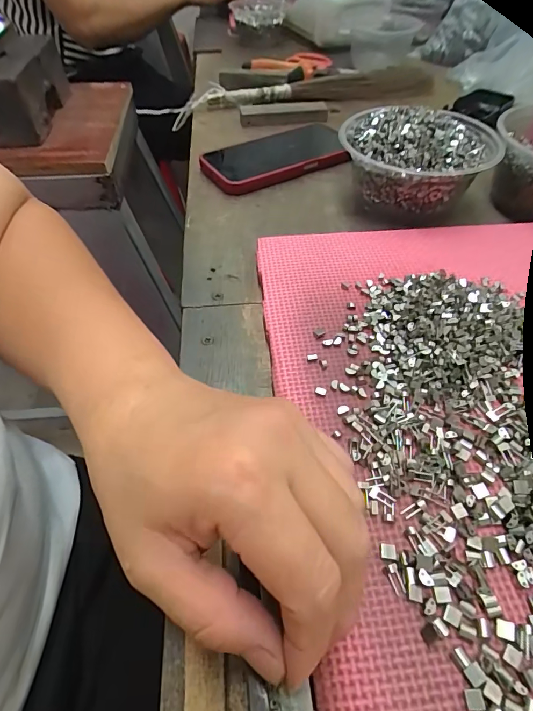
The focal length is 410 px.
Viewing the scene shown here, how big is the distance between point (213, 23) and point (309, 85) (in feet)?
1.662

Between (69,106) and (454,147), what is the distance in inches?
24.05

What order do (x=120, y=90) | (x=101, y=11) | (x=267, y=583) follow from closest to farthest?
(x=267, y=583), (x=120, y=90), (x=101, y=11)

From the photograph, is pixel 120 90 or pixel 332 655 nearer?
pixel 332 655

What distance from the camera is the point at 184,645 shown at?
173 mm

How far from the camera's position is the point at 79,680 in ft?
0.819

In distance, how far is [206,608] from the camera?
5.06 inches

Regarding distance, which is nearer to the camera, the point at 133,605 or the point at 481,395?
the point at 481,395

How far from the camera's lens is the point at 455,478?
204 millimetres

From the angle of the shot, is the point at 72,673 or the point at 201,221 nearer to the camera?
the point at 72,673

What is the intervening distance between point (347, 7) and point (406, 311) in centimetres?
72.7

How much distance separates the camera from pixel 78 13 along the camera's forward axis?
727mm

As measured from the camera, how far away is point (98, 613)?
0.269m

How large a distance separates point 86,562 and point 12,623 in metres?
0.065

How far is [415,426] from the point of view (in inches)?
8.79

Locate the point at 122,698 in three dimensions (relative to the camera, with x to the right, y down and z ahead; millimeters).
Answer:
(-89, 211, 251)

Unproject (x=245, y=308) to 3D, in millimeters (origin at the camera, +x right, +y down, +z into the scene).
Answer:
(-16, -36, 307)

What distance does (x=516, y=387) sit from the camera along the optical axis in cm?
24.2

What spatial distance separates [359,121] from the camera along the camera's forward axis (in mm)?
374

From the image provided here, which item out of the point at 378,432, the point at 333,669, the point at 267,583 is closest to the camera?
the point at 267,583

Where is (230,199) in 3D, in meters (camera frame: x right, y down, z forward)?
(-0.036, -0.155, 0.404)

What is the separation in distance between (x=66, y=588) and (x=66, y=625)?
2.1 cm

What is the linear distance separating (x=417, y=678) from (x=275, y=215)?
1.154 ft
